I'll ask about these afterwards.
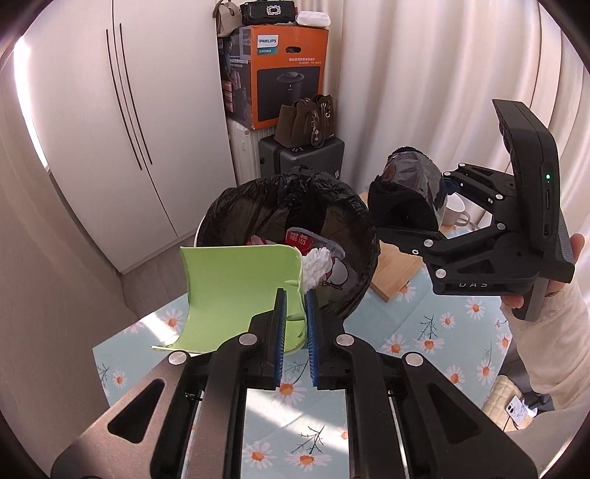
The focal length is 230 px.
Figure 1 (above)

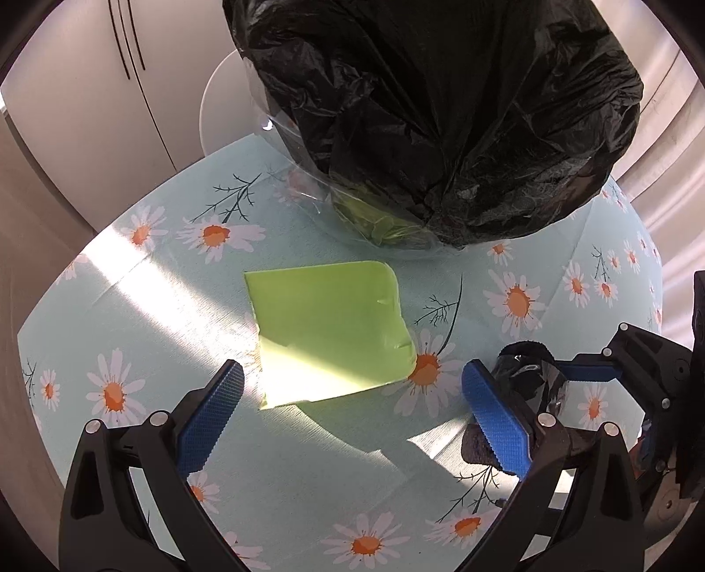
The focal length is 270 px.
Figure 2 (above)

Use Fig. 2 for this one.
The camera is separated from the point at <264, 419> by 144 millimetres.
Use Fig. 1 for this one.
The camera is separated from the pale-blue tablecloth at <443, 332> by 362 millimetres.
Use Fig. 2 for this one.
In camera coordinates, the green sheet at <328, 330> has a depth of 157 millimetres.
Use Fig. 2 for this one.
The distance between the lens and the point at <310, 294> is 151 millimetres.
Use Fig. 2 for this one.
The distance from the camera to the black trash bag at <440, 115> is 64 millimetres.
